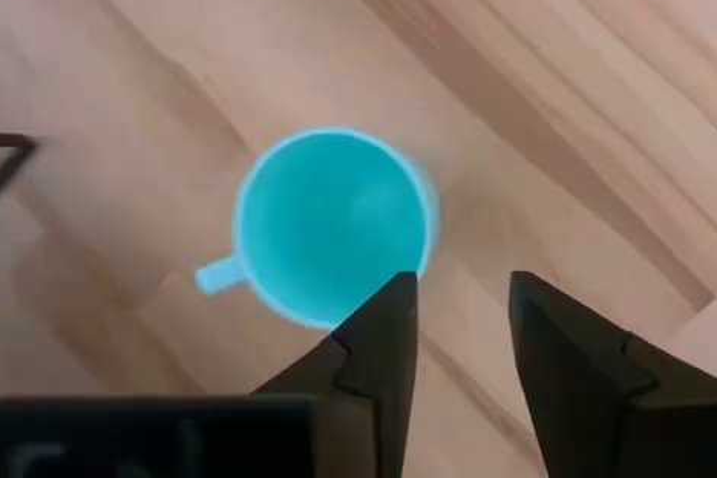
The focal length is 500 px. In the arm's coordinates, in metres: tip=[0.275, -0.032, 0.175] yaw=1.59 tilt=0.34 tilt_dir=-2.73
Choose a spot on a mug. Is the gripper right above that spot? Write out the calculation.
Mug: pixel (333, 227)
Where the gripper would land: (486, 223)
Offset right in the image ≈ -0.091 m
Offset up in the image ≈ -0.003 m
Image right, in the arm's axes = (cos(yaw), sin(yaw)) = (cos(1.59), sin(1.59)) = (-0.019, 1.000)
Image up, in the arm's axes = (-sin(yaw), cos(yaw)) = (-1.000, -0.019)
Move = offset right × image right + offset up × image up = -0.091 × (-0.019, 1.000) + (-0.003) × (-1.000, -0.019) = (0.005, -0.091) m
Goal = tip + move = (0.275, -0.032) + (0.005, -0.091) = (0.280, -0.123) m
Length of the move = √(0.005² + (-0.091)²) = 0.091 m
Lined up (within 0.02 m)? 0.091 ≥ 0.02, so no
